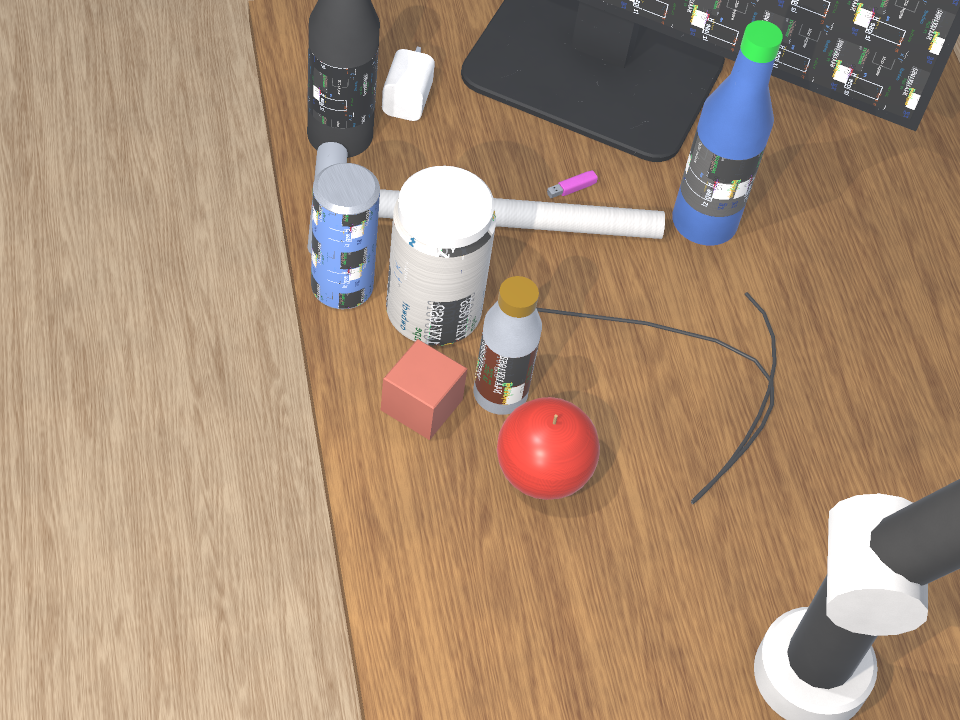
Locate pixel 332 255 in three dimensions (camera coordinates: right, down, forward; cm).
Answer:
(-11.9, -8.4, 138.2)

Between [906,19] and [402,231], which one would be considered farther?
[906,19]

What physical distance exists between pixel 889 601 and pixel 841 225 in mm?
525

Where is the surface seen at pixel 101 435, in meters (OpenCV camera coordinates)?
(-0.470, 0.094, 2.125)

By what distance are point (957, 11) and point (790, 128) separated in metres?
0.243

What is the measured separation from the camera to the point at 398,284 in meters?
1.384

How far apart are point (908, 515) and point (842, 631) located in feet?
0.396

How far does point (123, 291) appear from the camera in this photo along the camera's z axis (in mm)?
2252

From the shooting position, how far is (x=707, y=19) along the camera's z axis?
1.520 meters

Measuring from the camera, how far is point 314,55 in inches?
57.08

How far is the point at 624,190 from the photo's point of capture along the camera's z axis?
61.01 inches

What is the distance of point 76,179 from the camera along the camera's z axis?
2351mm

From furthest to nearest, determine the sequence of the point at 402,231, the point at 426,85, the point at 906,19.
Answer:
the point at 426,85
the point at 906,19
the point at 402,231

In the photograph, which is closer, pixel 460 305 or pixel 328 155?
pixel 460 305

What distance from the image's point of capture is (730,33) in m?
1.521

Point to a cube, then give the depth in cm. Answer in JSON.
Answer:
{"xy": [423, 389], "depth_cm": 134.9}

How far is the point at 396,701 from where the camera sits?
125.0 centimetres

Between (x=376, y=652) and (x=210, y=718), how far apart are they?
72.2cm
